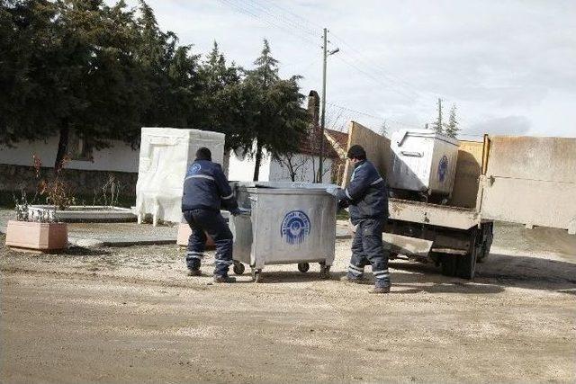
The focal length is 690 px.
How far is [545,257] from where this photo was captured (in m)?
16.5

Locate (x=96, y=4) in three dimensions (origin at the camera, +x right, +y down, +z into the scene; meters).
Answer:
(-7.33, -7.21, 26.30)

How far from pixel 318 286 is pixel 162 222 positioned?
8.08 meters

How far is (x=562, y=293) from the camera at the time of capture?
1037cm

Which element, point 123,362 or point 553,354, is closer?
point 123,362

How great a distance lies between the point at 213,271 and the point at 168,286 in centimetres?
150

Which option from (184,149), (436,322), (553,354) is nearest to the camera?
(553,354)

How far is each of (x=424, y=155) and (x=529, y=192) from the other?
2102 mm

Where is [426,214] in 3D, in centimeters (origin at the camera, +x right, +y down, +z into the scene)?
(209, 34, 1038)

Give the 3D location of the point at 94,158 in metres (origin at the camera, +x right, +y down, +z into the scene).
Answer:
(-8.39, -1.45, 29.81)

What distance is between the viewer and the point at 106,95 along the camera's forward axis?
82.4ft

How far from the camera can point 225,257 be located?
8.82 meters

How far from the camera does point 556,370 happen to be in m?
5.60

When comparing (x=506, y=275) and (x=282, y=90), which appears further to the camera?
(x=282, y=90)

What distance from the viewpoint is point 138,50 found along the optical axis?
90.1 feet

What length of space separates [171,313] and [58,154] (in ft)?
68.6

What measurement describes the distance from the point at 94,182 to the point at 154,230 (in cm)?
1605

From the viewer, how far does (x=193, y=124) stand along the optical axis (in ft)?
96.3

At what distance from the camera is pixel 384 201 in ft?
30.5

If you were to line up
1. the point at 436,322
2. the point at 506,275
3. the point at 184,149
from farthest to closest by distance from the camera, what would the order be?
the point at 184,149 → the point at 506,275 → the point at 436,322

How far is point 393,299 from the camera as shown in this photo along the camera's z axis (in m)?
8.64

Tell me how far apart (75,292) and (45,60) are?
57.3ft
